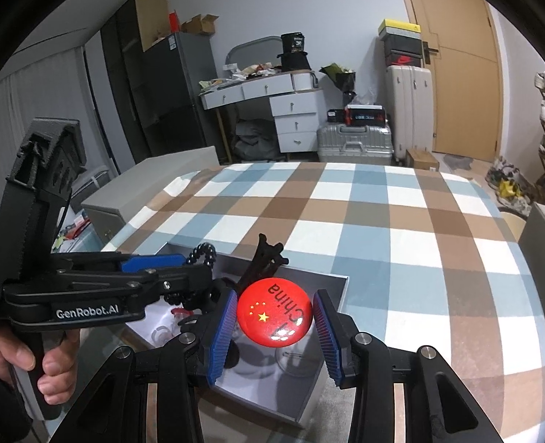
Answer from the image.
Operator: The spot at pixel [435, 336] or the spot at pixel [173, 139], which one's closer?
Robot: the spot at pixel [435, 336]
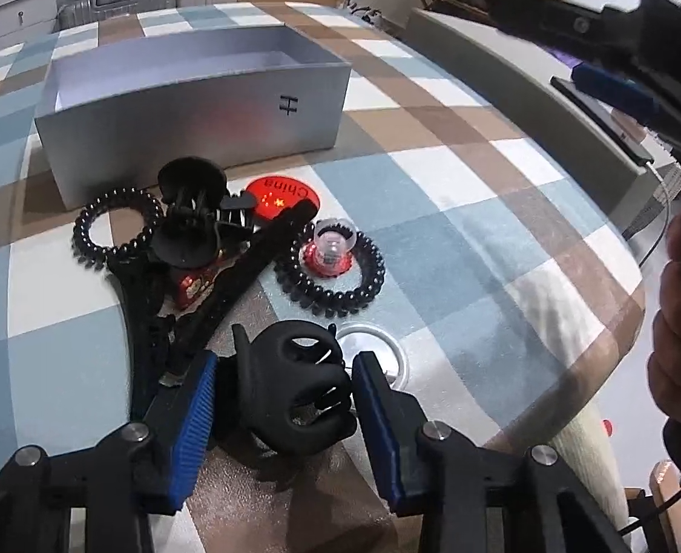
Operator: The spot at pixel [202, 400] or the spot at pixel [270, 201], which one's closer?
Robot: the spot at pixel [202, 400]
